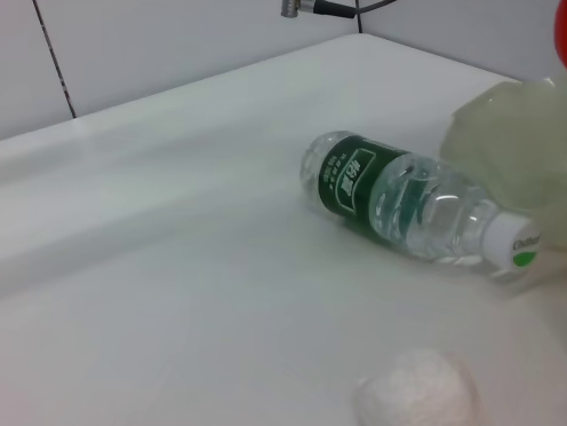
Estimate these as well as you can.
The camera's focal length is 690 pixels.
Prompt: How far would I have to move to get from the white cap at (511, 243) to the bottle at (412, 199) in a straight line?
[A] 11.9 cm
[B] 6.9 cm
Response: [B] 6.9 cm

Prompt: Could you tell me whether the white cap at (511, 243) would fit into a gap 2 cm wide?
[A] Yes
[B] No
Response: [B] No

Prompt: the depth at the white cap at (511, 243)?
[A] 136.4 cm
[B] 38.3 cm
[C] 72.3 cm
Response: [B] 38.3 cm

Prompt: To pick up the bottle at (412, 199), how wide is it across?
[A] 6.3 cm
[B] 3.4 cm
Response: [A] 6.3 cm

